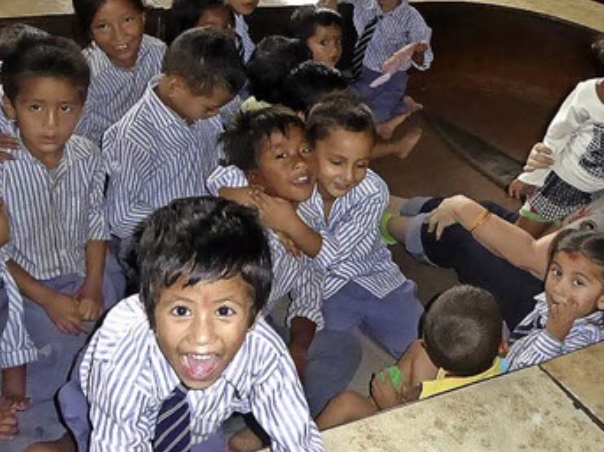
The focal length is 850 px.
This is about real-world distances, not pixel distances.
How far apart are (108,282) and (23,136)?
1.84 ft

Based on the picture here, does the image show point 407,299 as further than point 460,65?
No

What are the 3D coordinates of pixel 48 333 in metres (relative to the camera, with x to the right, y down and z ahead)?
(-0.72, 0.30, 2.41)

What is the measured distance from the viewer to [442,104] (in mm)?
4722

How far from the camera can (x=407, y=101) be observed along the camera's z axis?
418 cm

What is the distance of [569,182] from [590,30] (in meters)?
1.63

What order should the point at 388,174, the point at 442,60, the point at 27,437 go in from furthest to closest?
the point at 442,60, the point at 388,174, the point at 27,437

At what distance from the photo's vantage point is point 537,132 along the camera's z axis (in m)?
4.61

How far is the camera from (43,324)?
7.92 feet

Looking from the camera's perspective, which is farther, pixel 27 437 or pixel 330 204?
pixel 330 204

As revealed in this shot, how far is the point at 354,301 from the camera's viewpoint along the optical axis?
2689mm

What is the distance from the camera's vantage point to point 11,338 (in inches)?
85.0

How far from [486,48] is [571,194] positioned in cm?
186

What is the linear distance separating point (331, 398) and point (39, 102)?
3.81ft

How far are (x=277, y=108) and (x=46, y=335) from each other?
0.91 metres

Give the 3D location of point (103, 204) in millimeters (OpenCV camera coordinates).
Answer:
(-608, -65, 2602)

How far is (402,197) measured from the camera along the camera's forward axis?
385 centimetres

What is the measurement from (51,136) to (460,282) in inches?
63.9

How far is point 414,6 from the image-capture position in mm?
4321

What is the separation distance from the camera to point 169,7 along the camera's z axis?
11.6 feet

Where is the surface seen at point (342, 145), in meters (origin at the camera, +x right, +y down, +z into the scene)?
(0.11, -0.22, 2.32)

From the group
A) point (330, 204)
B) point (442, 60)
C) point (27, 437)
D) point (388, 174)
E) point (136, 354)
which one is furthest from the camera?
point (442, 60)

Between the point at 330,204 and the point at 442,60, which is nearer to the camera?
the point at 330,204
